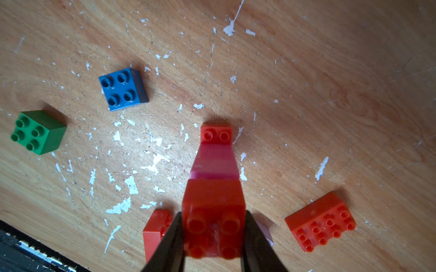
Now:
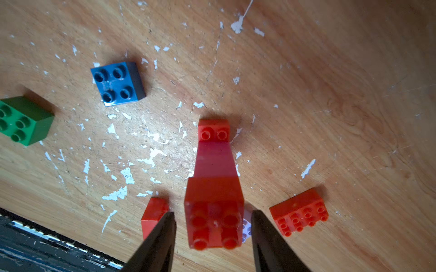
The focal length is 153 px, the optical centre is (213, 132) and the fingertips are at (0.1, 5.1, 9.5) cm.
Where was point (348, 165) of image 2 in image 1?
[367, 162]
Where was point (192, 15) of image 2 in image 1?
[188, 25]
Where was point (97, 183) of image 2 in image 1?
[101, 195]
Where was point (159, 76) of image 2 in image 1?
[160, 82]
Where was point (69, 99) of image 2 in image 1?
[80, 110]
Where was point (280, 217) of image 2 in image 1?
[298, 227]
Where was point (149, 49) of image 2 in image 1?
[151, 58]
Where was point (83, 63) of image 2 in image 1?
[94, 76]
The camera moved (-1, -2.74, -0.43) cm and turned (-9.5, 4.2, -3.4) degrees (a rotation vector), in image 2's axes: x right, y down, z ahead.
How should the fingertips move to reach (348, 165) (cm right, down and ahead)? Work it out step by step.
Match in image 1: (367, 162)
Lens distortion: small
Without the rotation = (367, 162) rotated by (9.5, -4.2, 3.4) degrees = (342, 143)
Parallax in y = 143 - 165 = -22 px
Pixels from centre = 143 - 132 = 11 px
Depth = (focal length × move down - pixels from centre × move ahead) / parallax = (153 × (-2.74) - 11 × (-0.43)) / (-22) = (-419.22 - (-4.73)) / (-22) = -414.49 / (-22) = 18.8 cm
Right of the camera ≈ 16.6 cm
Down from the camera ≈ 3.8 cm
From the fingertips = (right, down, depth) - fingertips = (16.6, 3.8, 18.8) - (0.1, 5.1, 9.5) = (16.5, -1.3, 9.3) cm
Is that point where the fingertips would close? no
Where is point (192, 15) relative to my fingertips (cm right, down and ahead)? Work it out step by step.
Match in image 1: (188, 25)
Lens distortion: small
Without the rotation = (188, 25) rotated by (9.5, -4.2, 3.4) degrees = (180, -22)
Parallax in y = -22 - 15 = -37 px
Pixels from centre = -22 - 132 = -154 px
Depth = (focal length × move down - pixels from centre × move ahead) / parallax = (153 × (-2.74) - (-154) × (-0.43)) / (-37) = (-419.22 - 66.22) / (-37) = -485.44 / (-37) = 13.1 cm
Right of the camera ≈ -1.8 cm
Down from the camera ≈ -9.4 cm
From the fingertips = (right, down, depth) - fingertips = (-1.8, -9.4, 13.1) - (0.1, 5.1, 9.5) = (-1.9, -14.5, 3.6) cm
Is that point where the fingertips would close? no
